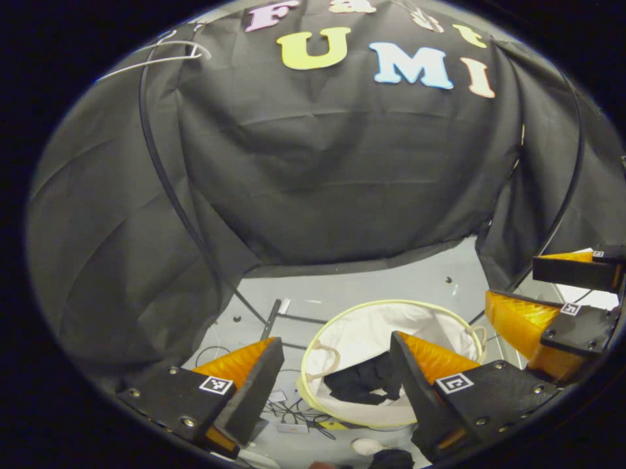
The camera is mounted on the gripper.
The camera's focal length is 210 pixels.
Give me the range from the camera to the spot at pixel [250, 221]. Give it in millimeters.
783 millimeters
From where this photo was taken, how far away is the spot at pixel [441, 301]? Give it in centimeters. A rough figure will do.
85 centimeters
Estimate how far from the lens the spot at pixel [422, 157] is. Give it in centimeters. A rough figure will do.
56 centimeters
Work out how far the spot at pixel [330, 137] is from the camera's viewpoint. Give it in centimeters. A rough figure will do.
59 centimeters
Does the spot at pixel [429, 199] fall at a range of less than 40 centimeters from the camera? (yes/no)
No
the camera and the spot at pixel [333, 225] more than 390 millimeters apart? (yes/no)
Yes
